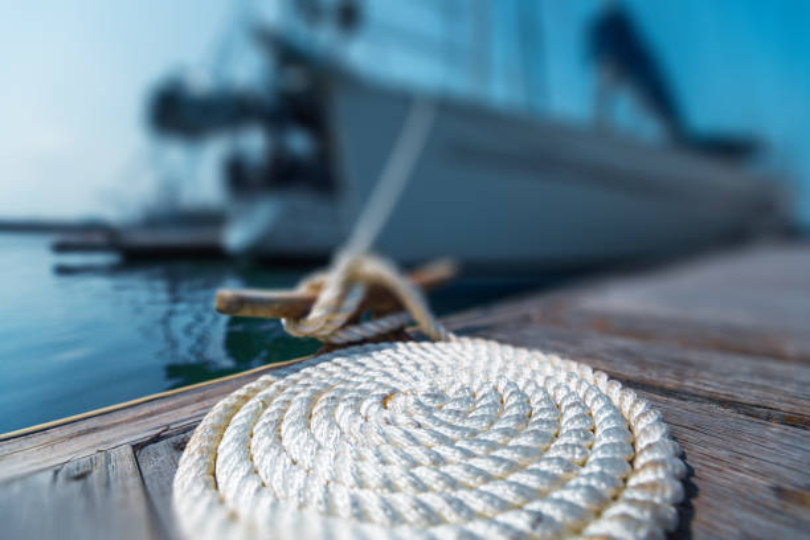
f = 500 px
> At what distance from the camera does the rope knot appear?
22 in
> what is distance of the rigging line at (392,178) to the camera
66 in
